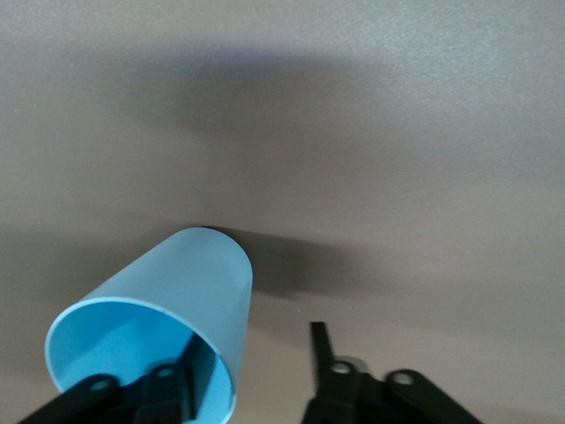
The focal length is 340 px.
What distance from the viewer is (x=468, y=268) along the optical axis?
19.1cm

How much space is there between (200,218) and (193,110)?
0.201 feet

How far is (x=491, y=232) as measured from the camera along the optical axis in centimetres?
18.2

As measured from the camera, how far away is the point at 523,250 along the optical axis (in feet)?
0.60

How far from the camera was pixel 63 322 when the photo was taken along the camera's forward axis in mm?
136

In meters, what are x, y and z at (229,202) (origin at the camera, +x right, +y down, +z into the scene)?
(-0.032, -0.006, 0.194)

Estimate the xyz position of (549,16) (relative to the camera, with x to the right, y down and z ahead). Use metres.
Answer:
(0.110, -0.082, 0.142)

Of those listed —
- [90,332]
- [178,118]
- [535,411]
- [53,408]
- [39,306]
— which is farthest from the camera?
[39,306]

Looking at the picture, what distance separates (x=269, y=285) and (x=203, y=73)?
0.415 ft

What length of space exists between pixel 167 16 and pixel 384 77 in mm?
107

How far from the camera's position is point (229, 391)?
0.14 metres

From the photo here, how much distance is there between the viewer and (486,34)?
0.482 ft

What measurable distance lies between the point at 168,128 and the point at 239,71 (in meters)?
0.05

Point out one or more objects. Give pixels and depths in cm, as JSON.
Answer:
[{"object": "cup", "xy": [185, 275], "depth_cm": 14.8}]

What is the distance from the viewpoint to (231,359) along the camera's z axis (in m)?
0.13

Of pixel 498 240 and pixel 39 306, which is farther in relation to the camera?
pixel 39 306

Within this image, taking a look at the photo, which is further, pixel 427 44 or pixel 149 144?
pixel 149 144

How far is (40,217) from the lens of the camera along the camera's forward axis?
21.5cm
